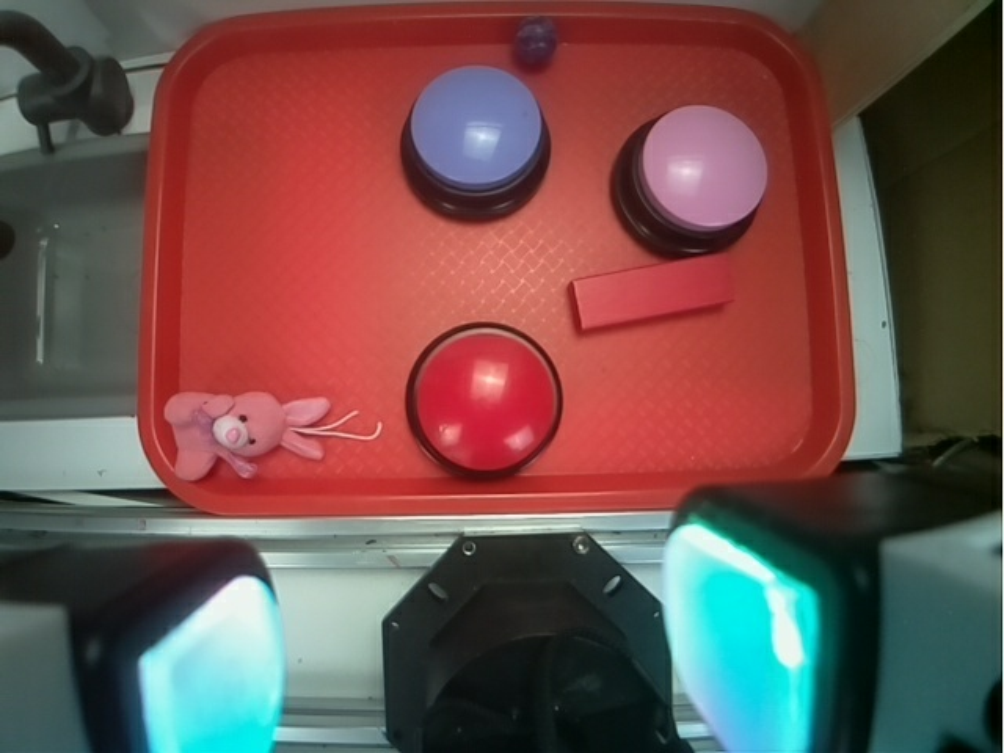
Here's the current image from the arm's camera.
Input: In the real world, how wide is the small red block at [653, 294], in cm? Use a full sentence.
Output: The breadth of the small red block at [653, 294] is about 2.9 cm.
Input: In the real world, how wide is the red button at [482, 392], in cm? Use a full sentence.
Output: The breadth of the red button at [482, 392] is about 8.1 cm.
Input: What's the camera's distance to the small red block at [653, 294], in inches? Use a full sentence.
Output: The small red block at [653, 294] has a depth from the camera of 11.4 in.
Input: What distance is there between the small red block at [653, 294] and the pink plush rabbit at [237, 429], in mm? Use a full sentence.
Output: Between the small red block at [653, 294] and the pink plush rabbit at [237, 429], the distance is 238 mm.
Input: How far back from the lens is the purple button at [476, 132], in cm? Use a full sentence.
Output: Looking through the camera, the purple button at [476, 132] is about 27.6 cm away.
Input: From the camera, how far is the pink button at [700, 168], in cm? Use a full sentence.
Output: Along the camera's viewing axis, the pink button at [700, 168] is 27.6 cm out.
